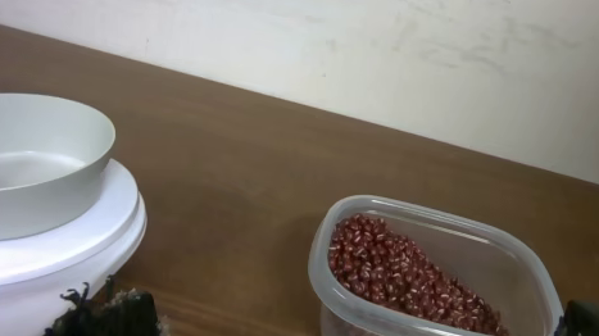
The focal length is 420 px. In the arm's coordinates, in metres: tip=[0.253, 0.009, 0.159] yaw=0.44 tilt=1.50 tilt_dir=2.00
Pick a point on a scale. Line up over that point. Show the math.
Scale: at (17, 272)
Spot straight below the gripper: below the picture
Gap right in the picture ≈ -0.173 m
Gap up in the picture ≈ 0.108 m
Picture right, in the arm's axes = (cos(yaw), sin(yaw)) = (cos(0.44), sin(0.44)) = (0.905, 0.426)
Picture up, in the arm's axes = (-sin(yaw), cos(yaw)) = (-0.426, 0.905)
Move = gap right * picture right + gap up * picture up = -0.173 * (0.905, 0.426) + 0.108 * (-0.426, 0.905) = (-0.203, 0.024) m
Goal = tip + move = (0.253, 0.009) + (-0.203, 0.024) = (0.050, 0.033) m
Distance to move = sqrt((-0.203)^2 + 0.024^2) = 0.204 m
Lined up before moving (within 0.02 m)? 0.204 >= 0.02, so no
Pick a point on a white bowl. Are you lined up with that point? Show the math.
White bowl: at (35, 139)
Spot straight below the gripper: below the picture
Gap right in the picture ≈ -0.228 m
Gap up in the picture ≈ 0.209 m
Picture right, in the arm's axes = (cos(yaw), sin(yaw)) = (cos(0.44), sin(0.44)) = (0.905, 0.426)
Picture up, in the arm's axes = (-sin(yaw), cos(yaw)) = (-0.426, 0.905)
Move = gap right * picture right + gap up * picture up = -0.228 * (0.905, 0.426) + 0.209 * (-0.426, 0.905) = (-0.295, 0.092) m
Goal = tip + move = (0.253, 0.009) + (-0.295, 0.092) = (-0.042, 0.101) m
Distance to move = sqrt((-0.295)^2 + 0.092^2) = 0.309 m
Lined up (within 0.02 m)? 0.309 >= 0.02, so no
